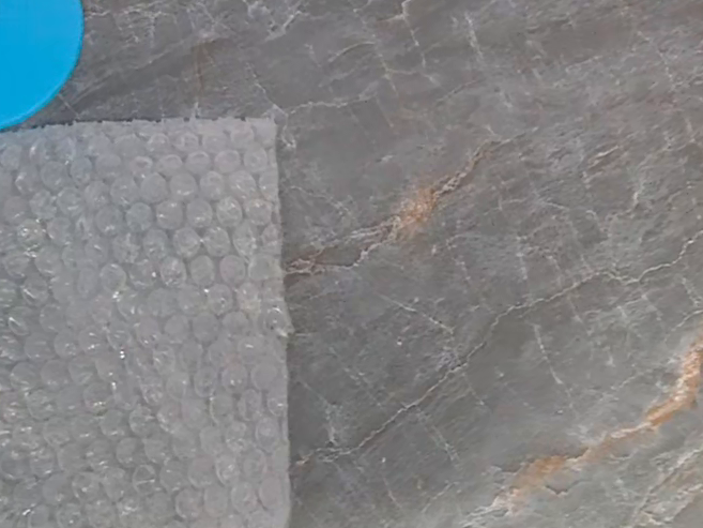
Distance of the spot at x=365, y=48 from the lens? [cm]
29.3 cm
Distance of the spot at x=368, y=104 from the lens? [cm]
28.6 cm
Distance of the spot at x=523, y=518 from the lens? [cm]
23.1 cm
Distance of the spot at x=537, y=174 from the lens? [cm]
26.8 cm
Distance of the spot at x=71, y=524 from the lens? [cm]
25.3 cm
Distance of the spot at x=358, y=305 from the lens? [cm]
26.3 cm
What depth does the camera see the spot at x=683, y=297 at? [cm]
24.7 cm
